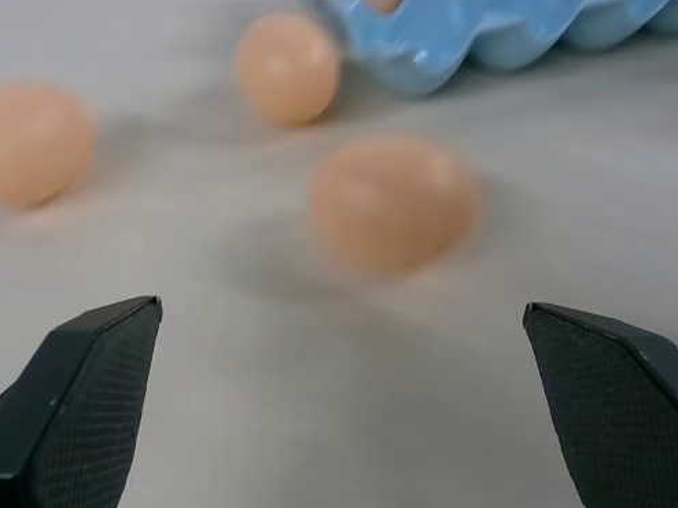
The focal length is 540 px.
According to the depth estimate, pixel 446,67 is 21.6 cm from the camera.
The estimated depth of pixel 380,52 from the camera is 22.2 cm.
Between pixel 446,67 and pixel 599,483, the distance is 17.3 cm.
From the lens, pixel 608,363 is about 7.9 cm away.
